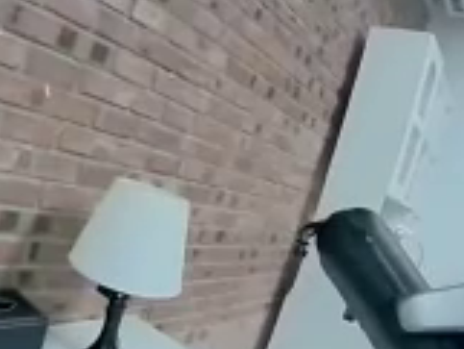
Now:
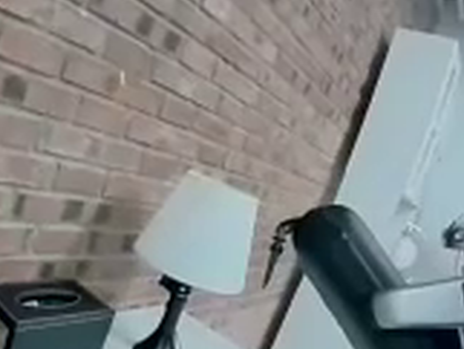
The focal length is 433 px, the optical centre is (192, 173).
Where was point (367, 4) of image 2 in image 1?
[334, 4]
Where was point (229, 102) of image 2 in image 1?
[176, 110]
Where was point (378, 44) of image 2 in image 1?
[354, 44]
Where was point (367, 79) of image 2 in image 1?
[344, 80]
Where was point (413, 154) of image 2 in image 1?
[394, 153]
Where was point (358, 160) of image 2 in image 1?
[340, 163]
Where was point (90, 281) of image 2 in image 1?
[34, 290]
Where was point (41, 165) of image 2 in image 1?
out of view
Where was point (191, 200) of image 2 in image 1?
[118, 208]
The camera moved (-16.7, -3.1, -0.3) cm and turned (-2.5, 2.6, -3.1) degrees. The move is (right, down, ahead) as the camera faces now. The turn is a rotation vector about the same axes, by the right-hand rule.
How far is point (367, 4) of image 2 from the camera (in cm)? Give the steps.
Match in image 1: (334, 4)
Lens distortion: too large to triangulate
Depth by eye ≈ 154.6 cm
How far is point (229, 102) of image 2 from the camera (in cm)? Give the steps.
Match in image 1: (176, 110)
Lens distortion: small
Without the rotation = (176, 110) rotated by (2.5, -2.6, 3.1) degrees = (160, 89)
Disparity in x = 160 - 229 = -69 px
Pixels from centre = 160 - 192 = -32 px
Depth = (focal length × move right - pixels from centre × move ahead) / disparity = (433 × (-16.7) - (-32) × (-0.3)) / (-69) = (-7231.1 - 9.6) / (-69) = -7240.7 / (-69) = 104.9 cm
